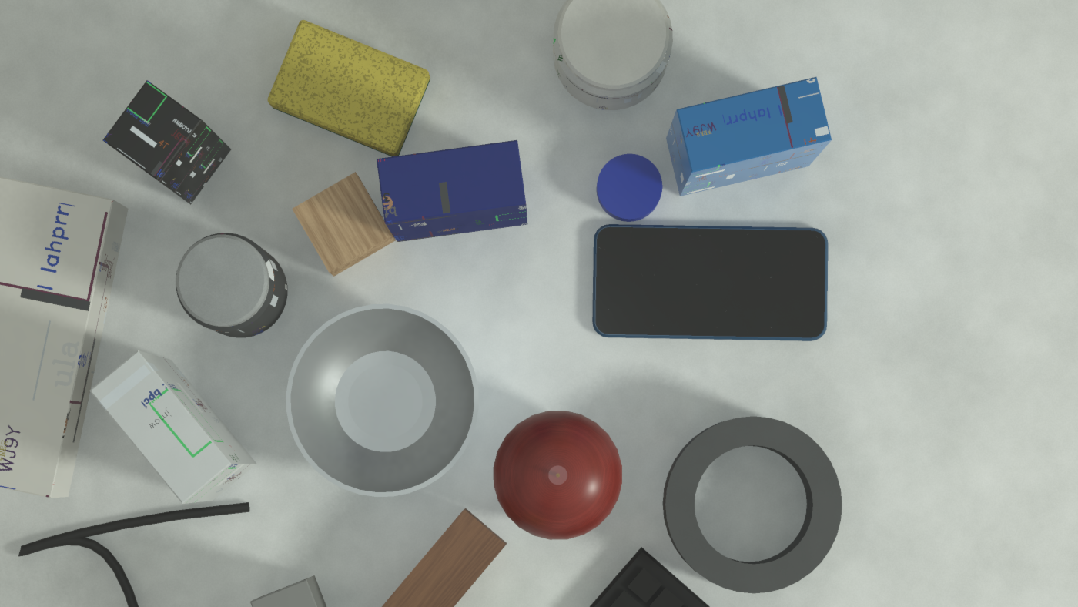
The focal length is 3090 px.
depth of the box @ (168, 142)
1.87 meters

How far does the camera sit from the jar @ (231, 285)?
1.91 meters

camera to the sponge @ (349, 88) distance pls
2.01 meters

